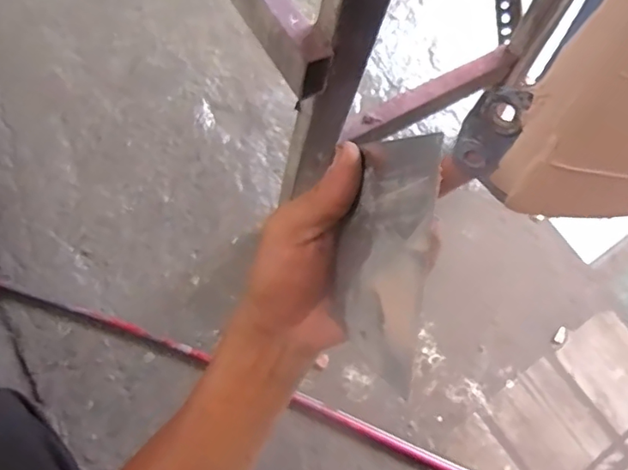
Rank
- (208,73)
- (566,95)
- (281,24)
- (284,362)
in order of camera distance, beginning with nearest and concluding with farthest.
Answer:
1. (566,95)
2. (284,362)
3. (281,24)
4. (208,73)

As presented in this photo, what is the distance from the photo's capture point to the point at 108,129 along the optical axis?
812 mm

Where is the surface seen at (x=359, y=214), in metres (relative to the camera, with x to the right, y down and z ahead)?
(0.025, -0.011, 0.287)

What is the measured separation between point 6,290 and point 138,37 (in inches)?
17.80

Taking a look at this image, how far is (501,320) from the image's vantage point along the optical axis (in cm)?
74.7

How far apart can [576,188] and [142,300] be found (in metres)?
0.62

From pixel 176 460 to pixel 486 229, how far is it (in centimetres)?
58.5

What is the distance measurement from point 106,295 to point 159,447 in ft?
1.42

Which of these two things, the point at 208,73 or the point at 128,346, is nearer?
the point at 128,346

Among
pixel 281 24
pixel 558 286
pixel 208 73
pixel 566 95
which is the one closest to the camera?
pixel 566 95

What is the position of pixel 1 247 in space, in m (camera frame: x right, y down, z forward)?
(-0.445, 0.018, 0.742)

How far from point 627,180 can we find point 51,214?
74.4cm

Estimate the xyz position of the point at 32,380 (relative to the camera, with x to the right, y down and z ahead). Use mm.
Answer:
(-370, 191, 685)

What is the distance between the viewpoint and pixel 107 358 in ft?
2.31

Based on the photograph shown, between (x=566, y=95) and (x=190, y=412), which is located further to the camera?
(x=190, y=412)

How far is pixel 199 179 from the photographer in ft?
2.66

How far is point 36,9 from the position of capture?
2.714 feet

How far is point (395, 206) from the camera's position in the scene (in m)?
0.26

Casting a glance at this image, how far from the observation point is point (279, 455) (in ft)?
2.22

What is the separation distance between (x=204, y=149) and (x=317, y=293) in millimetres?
560

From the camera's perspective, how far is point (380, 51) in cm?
89.9

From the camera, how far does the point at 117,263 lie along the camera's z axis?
2.479 ft
